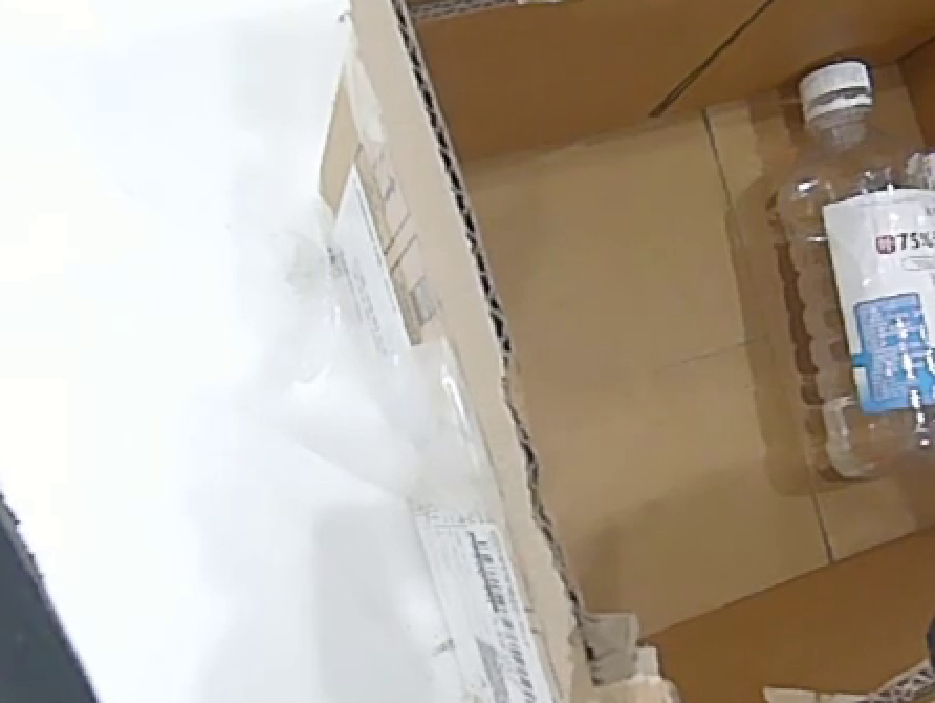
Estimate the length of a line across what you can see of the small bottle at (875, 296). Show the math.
Actual size ≈ 17.7 cm
Edges: (837, 64), (903, 462)
Size in the image = √((903 - 837)² + (462 - 64)²) = 403 px
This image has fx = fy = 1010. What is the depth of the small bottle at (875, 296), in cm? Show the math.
Distance from the camera = focal length × actual size / size in the image = 1010 × 17.7 / 403 = 44.4 cm
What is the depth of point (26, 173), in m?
0.394
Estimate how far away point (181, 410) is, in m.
0.403
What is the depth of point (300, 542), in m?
0.411
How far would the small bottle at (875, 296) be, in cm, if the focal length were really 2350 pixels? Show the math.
Distance from the camera = focal length × actual size / size in the image = 2350 × 17.7 / 403 = 103.2 cm
